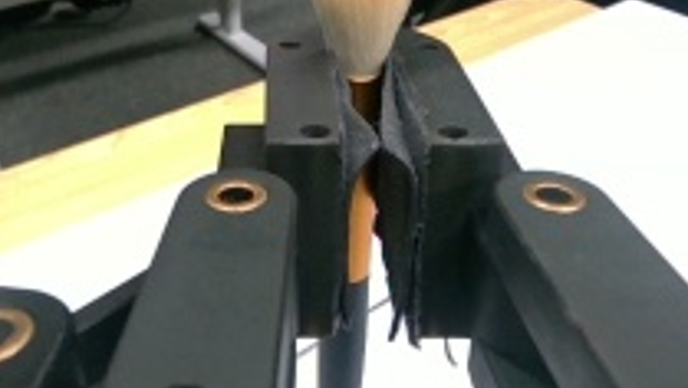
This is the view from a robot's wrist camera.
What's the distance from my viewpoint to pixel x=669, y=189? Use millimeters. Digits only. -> 431
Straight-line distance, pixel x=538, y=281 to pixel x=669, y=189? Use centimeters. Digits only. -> 40.3
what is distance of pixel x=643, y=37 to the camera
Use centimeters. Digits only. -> 59.6
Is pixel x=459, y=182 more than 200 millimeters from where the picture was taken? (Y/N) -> N.
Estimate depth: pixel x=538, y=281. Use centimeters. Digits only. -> 6.8
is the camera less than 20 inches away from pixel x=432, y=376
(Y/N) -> Y.
